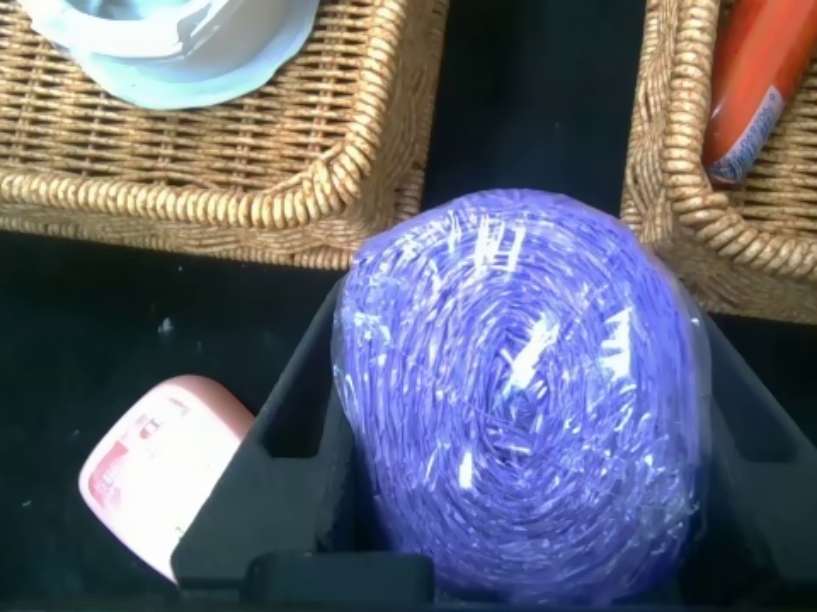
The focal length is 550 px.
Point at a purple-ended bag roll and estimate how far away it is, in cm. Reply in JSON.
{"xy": [523, 368], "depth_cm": 8.6}
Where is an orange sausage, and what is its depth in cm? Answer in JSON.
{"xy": [771, 34], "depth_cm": 16.3}
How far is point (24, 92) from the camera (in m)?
0.213
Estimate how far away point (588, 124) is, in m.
0.195
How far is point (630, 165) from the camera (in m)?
0.179
